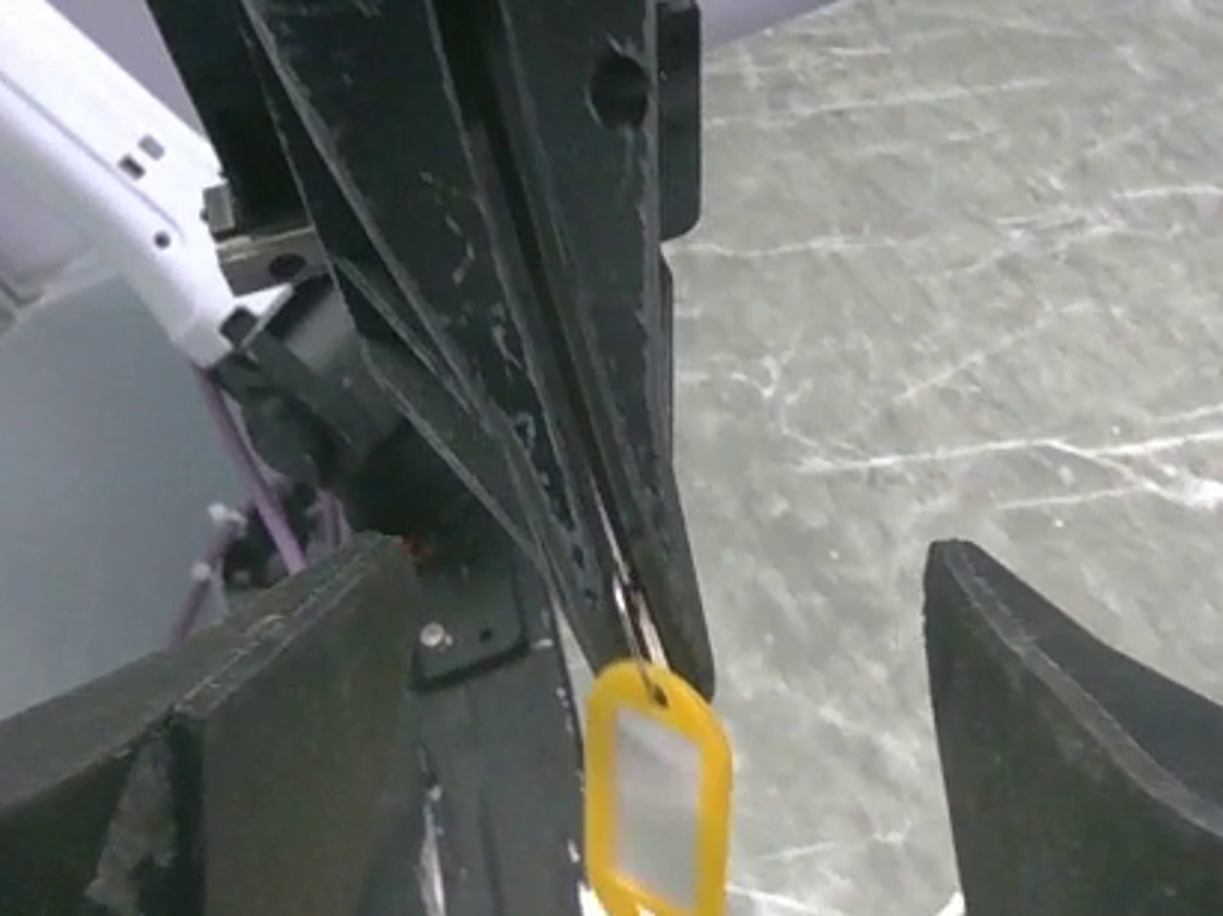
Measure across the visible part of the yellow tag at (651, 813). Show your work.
True size ≈ 1.9 cm
Edge pixels: (587, 813), (730, 813)
Size in pixels = 730 − 587 = 143 px
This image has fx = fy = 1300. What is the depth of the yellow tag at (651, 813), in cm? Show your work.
Distance from the camera = focal length × true size ÷ size in pixels = 1300 × 1.9 ÷ 143 = 17.3 cm
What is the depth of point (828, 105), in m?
0.703
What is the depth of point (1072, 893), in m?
0.089
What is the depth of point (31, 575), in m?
0.636
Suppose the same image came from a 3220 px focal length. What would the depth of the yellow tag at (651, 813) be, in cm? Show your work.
Distance from the camera = focal length × true size ÷ size in pixels = 3220 × 1.9 ÷ 143 = 42.8 cm
